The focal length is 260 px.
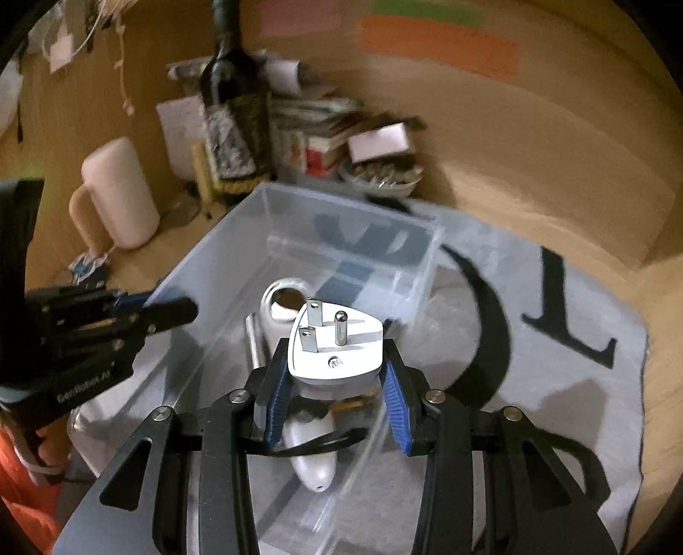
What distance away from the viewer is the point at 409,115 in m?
0.300

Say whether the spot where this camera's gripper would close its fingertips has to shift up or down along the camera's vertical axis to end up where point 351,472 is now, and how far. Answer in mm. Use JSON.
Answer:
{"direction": "down", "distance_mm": 90}

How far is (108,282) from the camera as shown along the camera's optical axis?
25.9 cm

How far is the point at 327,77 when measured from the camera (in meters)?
0.307

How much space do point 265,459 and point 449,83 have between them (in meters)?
0.431

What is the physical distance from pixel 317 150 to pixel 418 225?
178 millimetres

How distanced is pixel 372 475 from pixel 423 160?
378 millimetres

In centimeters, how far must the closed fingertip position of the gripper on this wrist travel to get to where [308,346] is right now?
3.1

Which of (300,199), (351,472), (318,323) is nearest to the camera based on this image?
(318,323)

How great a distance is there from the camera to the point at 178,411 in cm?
16.2

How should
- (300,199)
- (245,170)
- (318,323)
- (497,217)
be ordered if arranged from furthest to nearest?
(497,217)
(245,170)
(300,199)
(318,323)

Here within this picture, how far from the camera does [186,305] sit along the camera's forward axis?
152 millimetres

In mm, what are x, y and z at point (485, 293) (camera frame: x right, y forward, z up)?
(155, 240, -10)

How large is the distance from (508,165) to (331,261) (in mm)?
275

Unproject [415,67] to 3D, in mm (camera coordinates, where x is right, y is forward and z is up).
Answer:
(104, 245, 280)

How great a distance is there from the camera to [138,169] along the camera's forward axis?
0.250 m

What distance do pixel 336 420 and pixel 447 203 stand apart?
1.105ft

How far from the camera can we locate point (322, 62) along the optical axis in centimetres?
29.0

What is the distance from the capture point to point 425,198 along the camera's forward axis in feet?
1.226

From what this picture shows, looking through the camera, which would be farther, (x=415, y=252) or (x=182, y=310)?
(x=415, y=252)

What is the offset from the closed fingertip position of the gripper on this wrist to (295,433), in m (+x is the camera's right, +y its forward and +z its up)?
(-0.025, 0.014, -0.057)

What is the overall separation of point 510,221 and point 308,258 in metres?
0.302

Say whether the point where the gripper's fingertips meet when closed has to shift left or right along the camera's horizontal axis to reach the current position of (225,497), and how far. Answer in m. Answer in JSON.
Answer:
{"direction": "left", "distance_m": 0.024}

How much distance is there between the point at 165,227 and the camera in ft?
1.082

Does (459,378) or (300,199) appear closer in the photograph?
(459,378)

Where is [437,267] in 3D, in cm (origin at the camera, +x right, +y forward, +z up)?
(10.8, 26.1, 1.7)

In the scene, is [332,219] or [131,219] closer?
[332,219]
